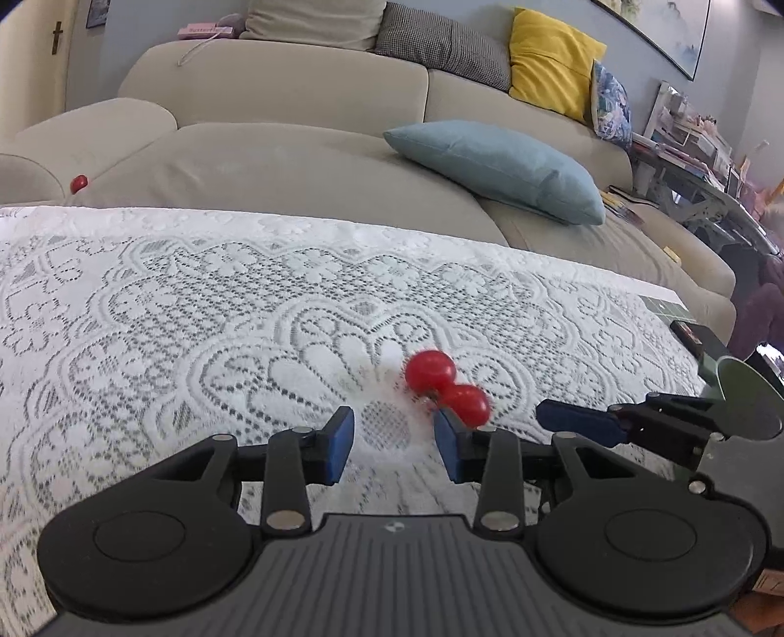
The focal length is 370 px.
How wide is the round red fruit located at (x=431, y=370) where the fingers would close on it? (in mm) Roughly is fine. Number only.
31
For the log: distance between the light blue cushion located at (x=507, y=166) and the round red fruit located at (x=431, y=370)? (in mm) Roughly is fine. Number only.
539
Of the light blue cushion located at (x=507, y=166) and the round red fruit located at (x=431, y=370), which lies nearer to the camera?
round red fruit
